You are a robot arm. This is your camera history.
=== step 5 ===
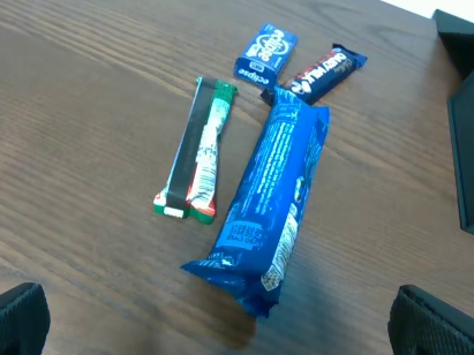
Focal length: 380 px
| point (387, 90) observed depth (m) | 0.399 |
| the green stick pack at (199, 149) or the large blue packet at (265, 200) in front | large blue packet |
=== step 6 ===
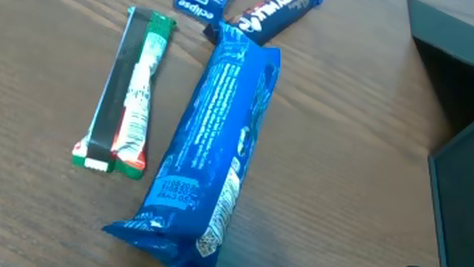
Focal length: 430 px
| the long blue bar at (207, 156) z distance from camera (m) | 0.209 |
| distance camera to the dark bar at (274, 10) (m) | 0.355 |
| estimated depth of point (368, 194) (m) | 0.298 |
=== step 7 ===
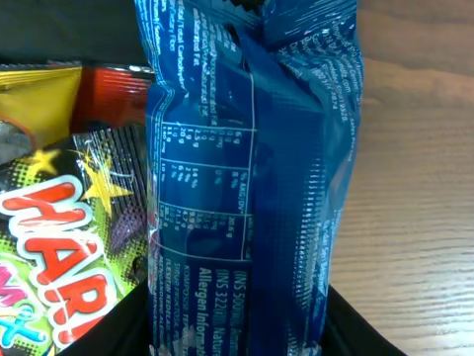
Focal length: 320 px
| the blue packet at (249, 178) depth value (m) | 0.060 |
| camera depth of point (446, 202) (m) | 0.198 |
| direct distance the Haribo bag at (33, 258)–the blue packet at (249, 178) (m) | 0.083 |
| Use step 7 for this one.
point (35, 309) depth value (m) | 0.106 |
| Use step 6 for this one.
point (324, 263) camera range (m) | 0.252 |
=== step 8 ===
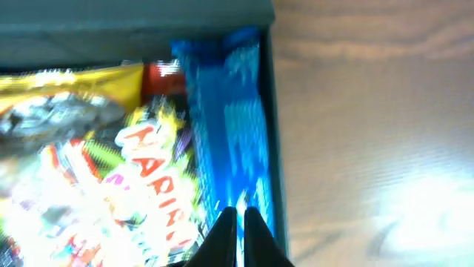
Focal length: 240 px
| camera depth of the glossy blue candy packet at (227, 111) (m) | 0.139 |
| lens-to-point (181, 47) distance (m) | 0.145 |
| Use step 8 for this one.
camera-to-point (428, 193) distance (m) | 0.284 |
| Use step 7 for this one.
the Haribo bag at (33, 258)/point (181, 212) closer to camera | point (181, 212) |
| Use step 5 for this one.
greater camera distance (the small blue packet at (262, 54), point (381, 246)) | small blue packet at (262, 54) |
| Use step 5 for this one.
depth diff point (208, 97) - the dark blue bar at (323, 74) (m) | -0.061 |
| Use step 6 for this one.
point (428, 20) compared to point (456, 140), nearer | point (456, 140) |
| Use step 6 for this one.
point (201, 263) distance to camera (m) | 0.196 |
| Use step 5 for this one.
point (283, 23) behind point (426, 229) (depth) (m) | 0.140 |
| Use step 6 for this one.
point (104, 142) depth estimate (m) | 0.227 |
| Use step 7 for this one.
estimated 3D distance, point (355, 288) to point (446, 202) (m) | 0.077 |
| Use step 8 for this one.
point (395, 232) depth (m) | 0.280 |
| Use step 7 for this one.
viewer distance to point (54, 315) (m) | 0.108 |
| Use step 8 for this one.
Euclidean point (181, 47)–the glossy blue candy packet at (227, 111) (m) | 0.049 |
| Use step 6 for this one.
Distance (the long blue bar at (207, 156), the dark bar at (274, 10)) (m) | 0.188 |
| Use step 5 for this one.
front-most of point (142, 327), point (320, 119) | point (142, 327) |
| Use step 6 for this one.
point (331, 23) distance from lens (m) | 0.413 |
